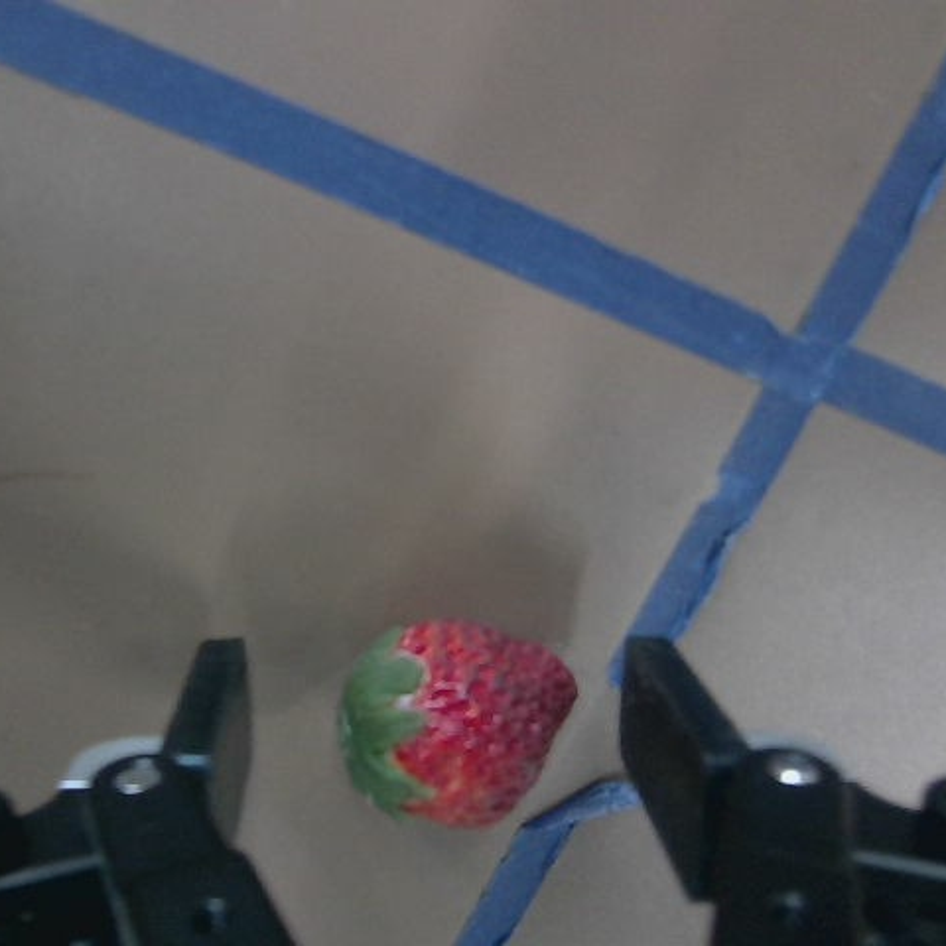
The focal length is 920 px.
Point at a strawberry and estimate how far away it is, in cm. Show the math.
Pixel: (456, 708)
Opposite edges: (346, 690), (545, 754)
Apparent size = sqrt((545 - 346)^2 + (754 - 690)^2) = 209 px
Actual size: about 3.1 cm
Depth = focal length * actual size / apparent size = 920 * 3.1 / 209 = 13.6 cm
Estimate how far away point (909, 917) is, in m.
0.096
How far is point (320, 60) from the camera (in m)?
0.127
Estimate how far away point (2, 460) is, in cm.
14.0
